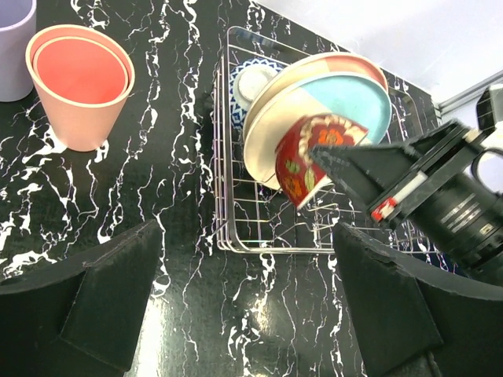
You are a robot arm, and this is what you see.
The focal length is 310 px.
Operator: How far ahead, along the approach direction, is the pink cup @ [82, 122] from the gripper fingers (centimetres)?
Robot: 16.1 cm more.
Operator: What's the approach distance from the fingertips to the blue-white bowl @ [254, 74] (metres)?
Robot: Estimated 0.305 m.
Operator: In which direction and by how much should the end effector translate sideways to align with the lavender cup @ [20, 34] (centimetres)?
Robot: 20.7 cm to the left to line up with the lavender cup @ [20, 34].
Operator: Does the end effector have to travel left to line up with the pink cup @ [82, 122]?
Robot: Yes
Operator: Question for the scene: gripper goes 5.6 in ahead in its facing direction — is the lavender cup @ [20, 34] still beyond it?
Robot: Yes
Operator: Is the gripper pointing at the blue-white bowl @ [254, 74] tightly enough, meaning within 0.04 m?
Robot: No
